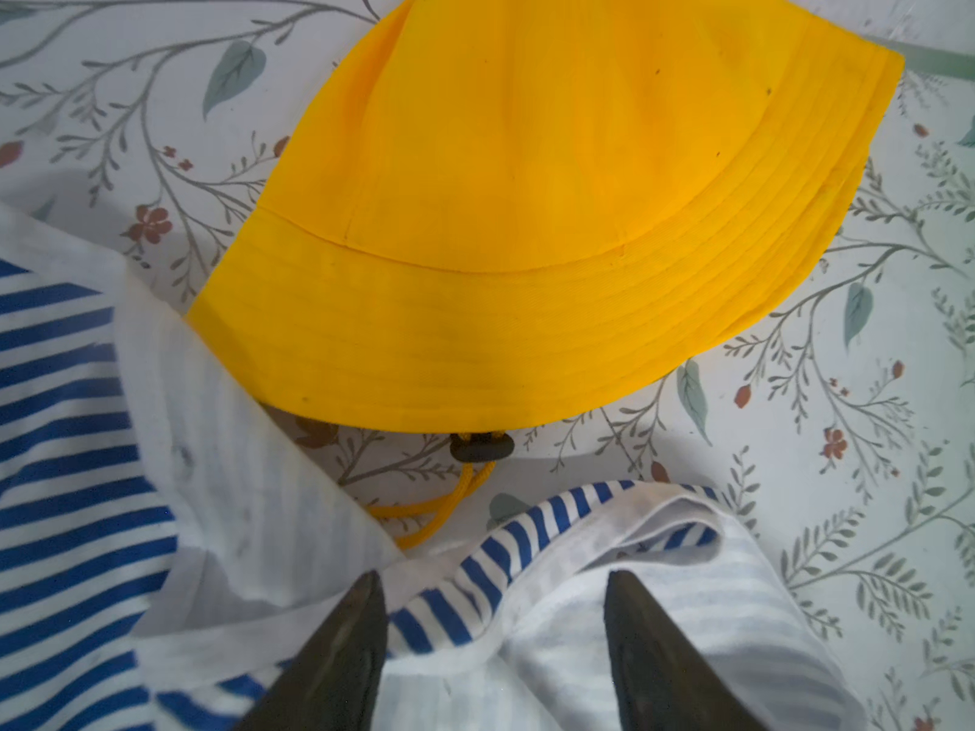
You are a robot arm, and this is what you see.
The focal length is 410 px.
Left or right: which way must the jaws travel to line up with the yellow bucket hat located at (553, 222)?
right

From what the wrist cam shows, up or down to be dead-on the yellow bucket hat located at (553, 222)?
up

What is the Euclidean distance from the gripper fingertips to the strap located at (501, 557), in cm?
2.9 centimetres

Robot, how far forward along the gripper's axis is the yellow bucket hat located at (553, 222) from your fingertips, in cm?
8.7 centimetres

